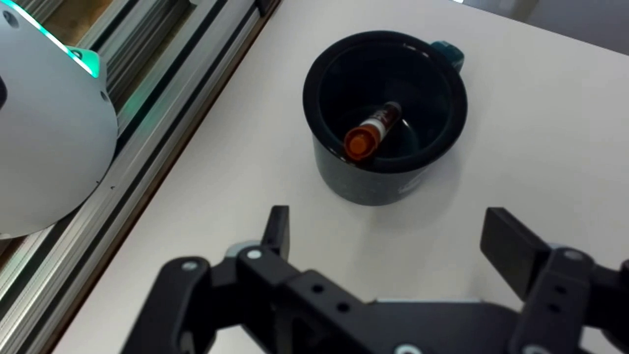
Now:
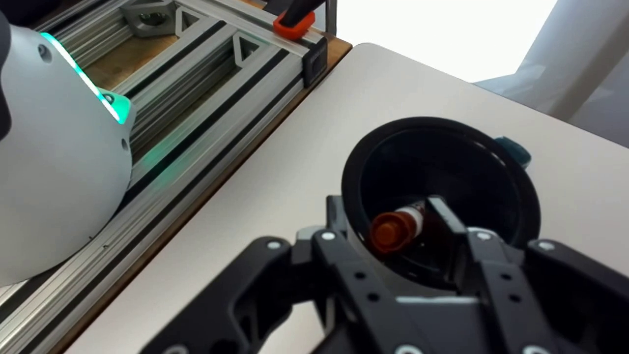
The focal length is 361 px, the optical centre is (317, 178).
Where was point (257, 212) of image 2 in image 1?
[238, 141]
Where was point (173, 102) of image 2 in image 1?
[138, 49]
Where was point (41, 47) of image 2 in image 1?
[6, 13]
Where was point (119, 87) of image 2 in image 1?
[83, 41]
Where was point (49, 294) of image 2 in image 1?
[76, 232]
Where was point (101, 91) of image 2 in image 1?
[68, 48]
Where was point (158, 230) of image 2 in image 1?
[154, 169]
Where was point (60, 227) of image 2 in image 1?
[70, 176]
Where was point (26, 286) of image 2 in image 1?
[55, 229]
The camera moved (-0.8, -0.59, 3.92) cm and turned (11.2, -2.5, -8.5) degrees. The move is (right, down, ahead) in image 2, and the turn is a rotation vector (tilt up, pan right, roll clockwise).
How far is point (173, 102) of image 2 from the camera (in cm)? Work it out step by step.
Match in image 1: (138, 49)
Lens distortion: small
Corrected for the turn = (138, 49) rotated by (-11.2, 2.5, 8.5) degrees = (180, 104)
Shift in x = 180 - 173 = 7 px, too small to triangulate
Depth by eye ~ 32.3 cm
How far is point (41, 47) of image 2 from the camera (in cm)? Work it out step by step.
Match in image 1: (6, 13)
Lens distortion: small
Corrected for the turn = (6, 13) rotated by (-11.2, 2.5, 8.5) degrees = (73, 59)
Shift in x = 73 - 41 = 32 px
Pixels from centre = 73 - 317 = -244 px
Depth = (focal length * move right - pixels from centre * move ahead) / shift = (361 * (-0.8) - (-244) * 3.92) / 32 = (-288.8 - (-956.48)) / 32 = 667.68 / 32 = 20.9 cm
